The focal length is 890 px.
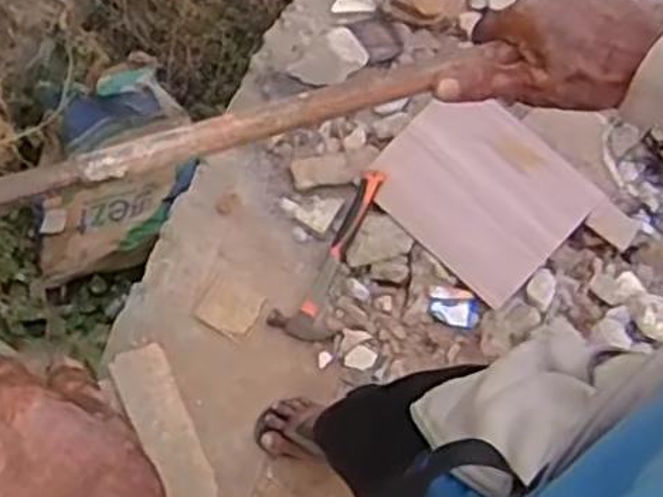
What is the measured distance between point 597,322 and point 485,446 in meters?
1.071

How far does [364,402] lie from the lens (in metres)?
0.943

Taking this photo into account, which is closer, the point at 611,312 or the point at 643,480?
the point at 643,480

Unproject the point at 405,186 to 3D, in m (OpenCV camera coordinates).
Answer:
(0.131, -0.110, 1.563)

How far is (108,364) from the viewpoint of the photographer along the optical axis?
147.5cm

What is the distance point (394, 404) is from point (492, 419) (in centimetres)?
36.7

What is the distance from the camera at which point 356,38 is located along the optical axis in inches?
66.01

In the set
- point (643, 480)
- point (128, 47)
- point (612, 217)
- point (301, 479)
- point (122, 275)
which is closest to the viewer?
point (643, 480)

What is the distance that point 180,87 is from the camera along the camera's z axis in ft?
7.036

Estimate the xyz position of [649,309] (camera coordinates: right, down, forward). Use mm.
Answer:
(521, 100, 1466)

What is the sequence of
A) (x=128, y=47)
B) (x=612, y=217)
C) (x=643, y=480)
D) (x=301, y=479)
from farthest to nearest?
(x=128, y=47), (x=612, y=217), (x=301, y=479), (x=643, y=480)

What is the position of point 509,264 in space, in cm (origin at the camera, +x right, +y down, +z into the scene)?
(30.6, 2.7, 153.7)

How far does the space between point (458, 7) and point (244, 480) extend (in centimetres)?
96.1

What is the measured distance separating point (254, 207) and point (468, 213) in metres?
0.386

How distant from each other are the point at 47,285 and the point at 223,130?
156.9cm

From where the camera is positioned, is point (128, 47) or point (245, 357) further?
point (128, 47)

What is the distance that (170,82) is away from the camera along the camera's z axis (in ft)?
7.041

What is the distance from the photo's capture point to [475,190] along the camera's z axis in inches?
61.58

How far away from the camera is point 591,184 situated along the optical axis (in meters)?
1.558

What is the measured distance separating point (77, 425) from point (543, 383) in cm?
29.8

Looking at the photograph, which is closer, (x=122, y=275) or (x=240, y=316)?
(x=240, y=316)

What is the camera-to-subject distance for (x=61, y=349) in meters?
1.902

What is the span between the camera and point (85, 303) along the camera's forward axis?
1.988m
